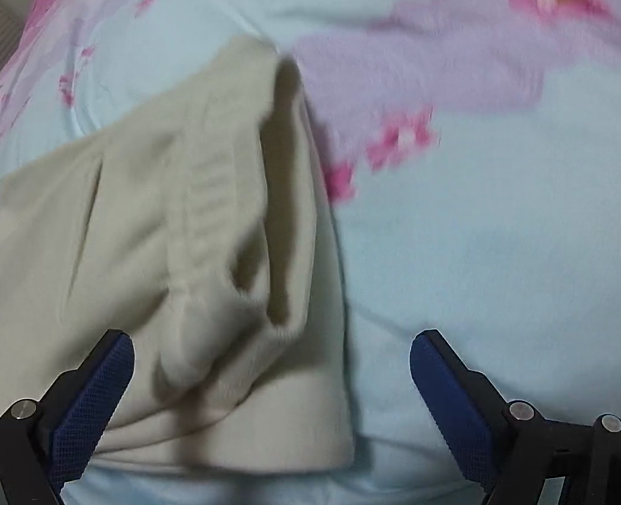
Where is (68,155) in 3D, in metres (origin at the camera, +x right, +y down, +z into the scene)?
(-0.162, -0.064, 0.205)

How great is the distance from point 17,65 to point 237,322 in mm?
1100

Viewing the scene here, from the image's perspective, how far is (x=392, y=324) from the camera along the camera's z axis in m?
0.127

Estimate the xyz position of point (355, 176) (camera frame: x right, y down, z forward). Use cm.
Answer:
(2.2, -3.6, 17.2)

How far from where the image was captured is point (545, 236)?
4.59 inches

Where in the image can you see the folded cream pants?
(159, 234)

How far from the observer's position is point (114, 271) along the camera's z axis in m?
0.138

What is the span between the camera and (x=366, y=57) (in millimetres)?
200

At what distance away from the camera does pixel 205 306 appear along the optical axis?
0.107 meters

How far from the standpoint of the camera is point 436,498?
98 millimetres

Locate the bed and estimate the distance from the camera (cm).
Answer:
(535, 234), 11.9 cm

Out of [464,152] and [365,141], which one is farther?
[365,141]

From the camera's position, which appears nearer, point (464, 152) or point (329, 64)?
point (464, 152)

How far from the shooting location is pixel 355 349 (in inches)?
5.07

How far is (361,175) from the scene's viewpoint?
17.1 centimetres

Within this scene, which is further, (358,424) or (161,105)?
(161,105)

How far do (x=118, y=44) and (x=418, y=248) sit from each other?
1.275 feet

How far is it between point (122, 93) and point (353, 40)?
21.9cm

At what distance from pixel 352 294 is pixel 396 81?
122 millimetres
